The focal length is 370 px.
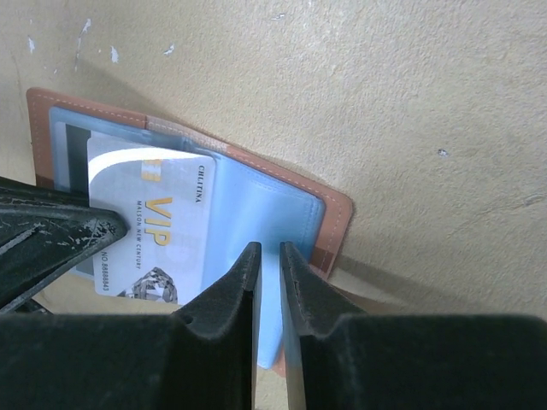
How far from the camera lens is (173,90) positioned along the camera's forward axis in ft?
0.540

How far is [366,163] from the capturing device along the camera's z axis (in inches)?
5.10

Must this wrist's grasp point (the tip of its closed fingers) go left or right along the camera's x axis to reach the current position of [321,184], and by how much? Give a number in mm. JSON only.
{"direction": "right", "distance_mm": 19}

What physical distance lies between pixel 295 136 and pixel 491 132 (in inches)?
2.55

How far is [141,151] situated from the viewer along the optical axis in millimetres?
163

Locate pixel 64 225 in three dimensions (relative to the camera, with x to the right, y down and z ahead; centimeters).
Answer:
(-9.0, 0.9, 16.0)

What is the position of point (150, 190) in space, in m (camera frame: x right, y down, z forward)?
(-0.056, -0.006, 0.169)

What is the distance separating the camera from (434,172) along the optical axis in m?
0.118

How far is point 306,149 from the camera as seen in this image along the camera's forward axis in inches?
5.51

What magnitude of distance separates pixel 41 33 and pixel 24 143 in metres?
0.082

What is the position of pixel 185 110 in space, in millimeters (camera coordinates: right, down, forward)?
(-39, -42, 165)

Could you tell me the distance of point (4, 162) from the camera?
0.900ft

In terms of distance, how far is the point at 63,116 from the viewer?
17.0cm

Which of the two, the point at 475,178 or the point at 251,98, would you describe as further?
the point at 251,98

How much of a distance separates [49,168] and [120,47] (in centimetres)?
6.9

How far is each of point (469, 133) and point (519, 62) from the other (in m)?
0.022

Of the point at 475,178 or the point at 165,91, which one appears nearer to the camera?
the point at 475,178

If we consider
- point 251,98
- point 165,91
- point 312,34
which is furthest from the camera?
point 165,91

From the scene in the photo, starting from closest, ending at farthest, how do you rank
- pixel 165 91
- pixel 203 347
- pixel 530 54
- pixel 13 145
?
pixel 203 347 < pixel 530 54 < pixel 165 91 < pixel 13 145

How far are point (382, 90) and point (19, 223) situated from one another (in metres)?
0.151

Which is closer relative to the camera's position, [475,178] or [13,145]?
[475,178]

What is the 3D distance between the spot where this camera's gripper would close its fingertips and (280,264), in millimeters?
8

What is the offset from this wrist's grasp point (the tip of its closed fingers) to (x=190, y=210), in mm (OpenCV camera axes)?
(-36, -15, 19)

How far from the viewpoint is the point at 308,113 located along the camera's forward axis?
0.442 feet

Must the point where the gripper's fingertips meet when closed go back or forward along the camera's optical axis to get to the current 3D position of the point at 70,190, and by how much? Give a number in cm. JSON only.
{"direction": "forward", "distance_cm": 3.6}

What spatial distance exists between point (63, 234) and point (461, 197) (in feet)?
0.519

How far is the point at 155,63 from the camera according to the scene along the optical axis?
16.5 centimetres
